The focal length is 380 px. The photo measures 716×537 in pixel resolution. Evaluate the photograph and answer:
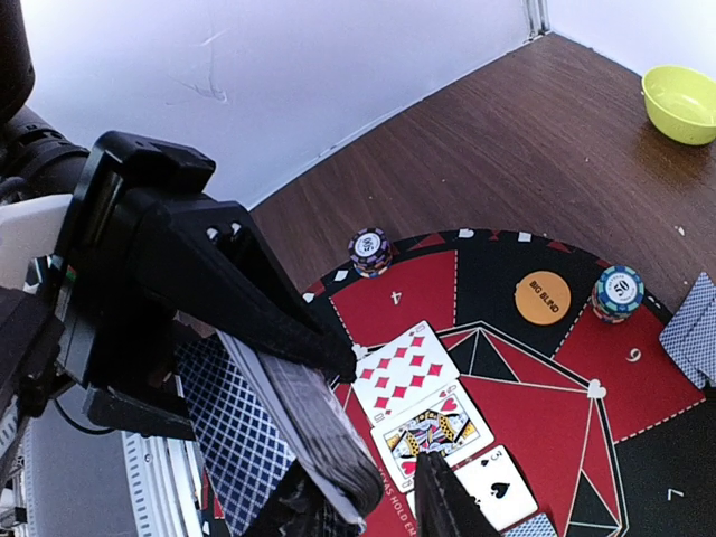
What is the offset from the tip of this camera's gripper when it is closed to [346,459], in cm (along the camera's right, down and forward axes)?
(-0.6, -0.9, -1.0)

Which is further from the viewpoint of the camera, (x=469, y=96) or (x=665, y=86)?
(x=469, y=96)

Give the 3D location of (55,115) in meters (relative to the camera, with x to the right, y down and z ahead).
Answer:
(-0.410, -0.199, 0.363)

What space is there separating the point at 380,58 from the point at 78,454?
74.4cm

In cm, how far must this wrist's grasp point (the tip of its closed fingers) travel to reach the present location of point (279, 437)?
2.6

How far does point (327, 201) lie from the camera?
458mm

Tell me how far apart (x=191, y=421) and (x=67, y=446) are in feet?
1.889

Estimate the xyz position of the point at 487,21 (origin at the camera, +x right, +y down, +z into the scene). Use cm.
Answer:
(19.7, -38.8, 50.0)

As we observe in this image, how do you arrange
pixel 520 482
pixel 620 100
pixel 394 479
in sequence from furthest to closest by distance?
pixel 620 100 → pixel 394 479 → pixel 520 482

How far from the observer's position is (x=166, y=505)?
1.075 feet

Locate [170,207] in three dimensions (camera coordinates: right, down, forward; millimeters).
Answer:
(-52, -16, 93)

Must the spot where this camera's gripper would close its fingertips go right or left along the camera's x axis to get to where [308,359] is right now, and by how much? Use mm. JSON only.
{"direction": "left", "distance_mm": 19}

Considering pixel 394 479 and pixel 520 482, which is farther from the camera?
pixel 394 479

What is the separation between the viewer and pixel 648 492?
18.9 centimetres

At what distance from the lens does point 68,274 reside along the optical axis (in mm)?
91

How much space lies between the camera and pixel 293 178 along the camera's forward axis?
51.2 cm

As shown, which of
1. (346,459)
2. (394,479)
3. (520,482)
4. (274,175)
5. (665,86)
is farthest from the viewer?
(274,175)

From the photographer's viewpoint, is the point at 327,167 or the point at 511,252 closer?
the point at 511,252

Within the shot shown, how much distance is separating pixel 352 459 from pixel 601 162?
0.394m

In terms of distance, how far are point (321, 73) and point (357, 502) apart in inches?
20.26

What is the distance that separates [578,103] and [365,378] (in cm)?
40.5

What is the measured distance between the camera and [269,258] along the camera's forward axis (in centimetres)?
13.5

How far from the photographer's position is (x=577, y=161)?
1.155ft

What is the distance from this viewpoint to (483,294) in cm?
32.3

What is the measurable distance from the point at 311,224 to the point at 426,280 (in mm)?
168

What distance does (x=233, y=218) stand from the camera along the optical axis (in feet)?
0.417

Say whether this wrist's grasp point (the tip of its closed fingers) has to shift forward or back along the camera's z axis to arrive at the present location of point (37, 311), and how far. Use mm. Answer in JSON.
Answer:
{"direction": "back", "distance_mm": 31}
